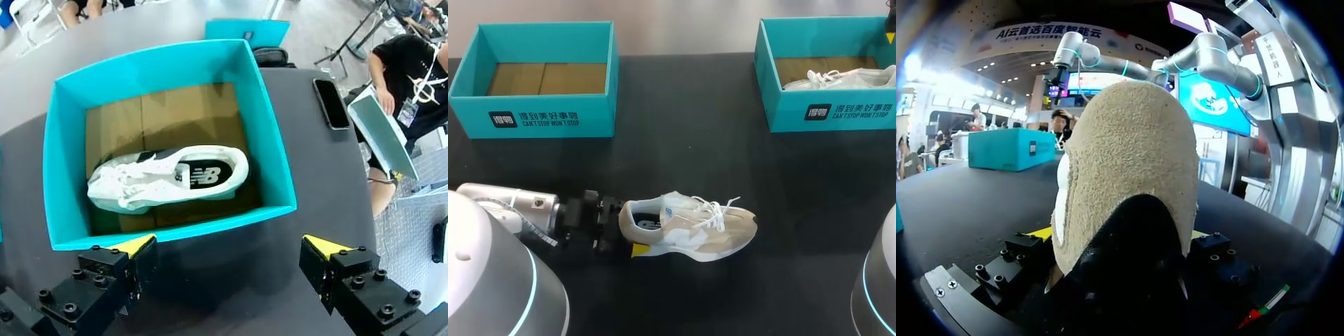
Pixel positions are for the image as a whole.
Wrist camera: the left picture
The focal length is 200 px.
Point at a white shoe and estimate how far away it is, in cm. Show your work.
Position in the image: (165, 178)
Endpoints: (164, 151), (170, 203)
Size in pixels = √((170 - 164)² + (203 - 151)²) = 52 px
True size ≈ 7.8 cm
Distance = focal length · true size / size in pixels = 200 · 7.8 / 52 = 30.0 cm
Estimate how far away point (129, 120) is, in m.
0.382
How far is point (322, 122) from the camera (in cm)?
45.9
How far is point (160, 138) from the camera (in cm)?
38.7
